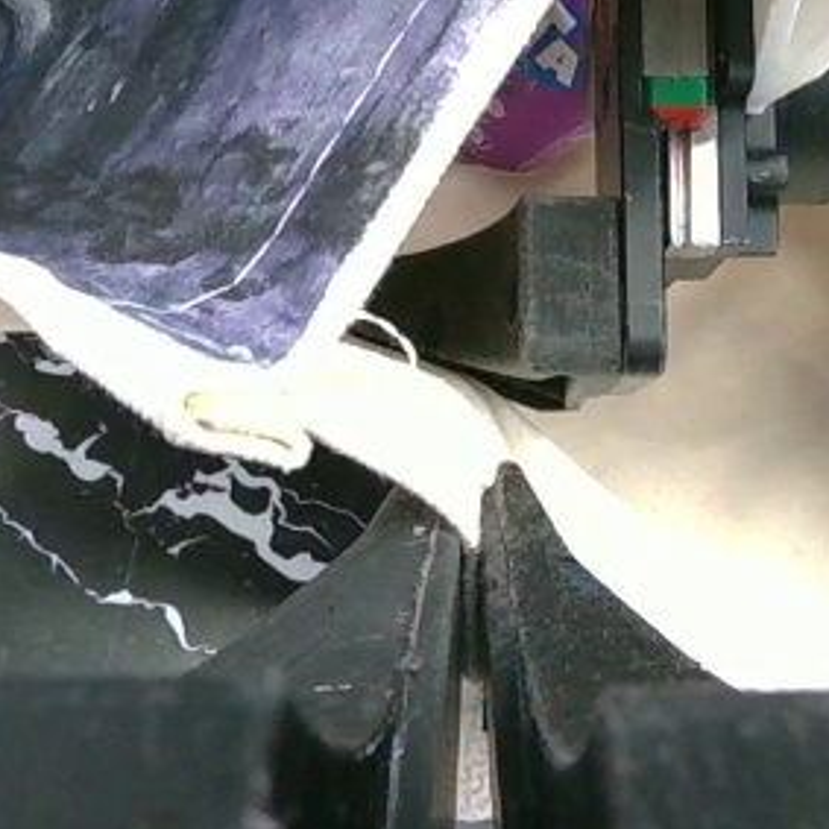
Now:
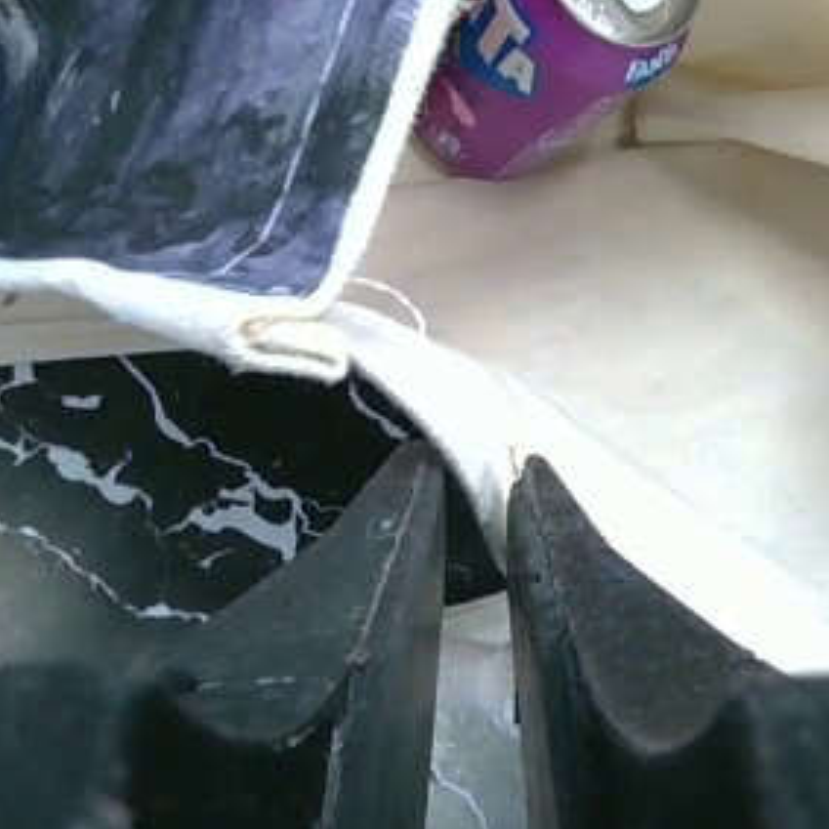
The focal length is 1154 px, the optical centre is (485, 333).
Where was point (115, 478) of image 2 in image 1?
[85, 453]
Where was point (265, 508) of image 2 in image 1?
[241, 496]
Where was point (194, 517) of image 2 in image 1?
[166, 500]
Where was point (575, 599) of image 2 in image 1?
on the gripper
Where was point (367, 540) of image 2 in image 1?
on the gripper
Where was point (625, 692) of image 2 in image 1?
on the gripper
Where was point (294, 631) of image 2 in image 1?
on the gripper
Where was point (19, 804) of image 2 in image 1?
on the gripper
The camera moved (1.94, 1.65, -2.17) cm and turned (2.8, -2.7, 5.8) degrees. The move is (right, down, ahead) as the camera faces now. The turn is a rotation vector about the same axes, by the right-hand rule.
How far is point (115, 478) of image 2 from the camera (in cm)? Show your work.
Same point in image 1: (85, 453)
Lens distortion: small
Corrected for the turn = (85, 453) rotated by (-2.8, 2.7, -5.8) degrees = (159, 545)
Disparity in y = 545 − 478 = 67 px
Pixels from centre = 545 − 333 = 212 px
Depth = (focal length × move down − pixels from centre × move ahead) ÷ disparity = (1154 × 1.65 − 212 × (-2.17)) ÷ 67 = (1904.1 − (-460.04)) ÷ 67 = 2364.14 ÷ 67 = 35.3 cm
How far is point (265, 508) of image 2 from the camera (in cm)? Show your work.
Same point in image 1: (241, 496)
Lens distortion: small
Corrected for the turn = (241, 496) rotated by (-2.8, 2.7, -5.8) degrees = (316, 573)
Disparity in y = 573 − 508 = 65 px
Pixels from centre = 573 − 333 = 240 px
Depth = (focal length × move down − pixels from centre × move ahead) ÷ disparity = (1154 × 1.65 − 240 × (-2.17)) ÷ 65 = (1904.1 − (-520.8)) ÷ 65 = 2424.9 ÷ 65 = 37.3 cm
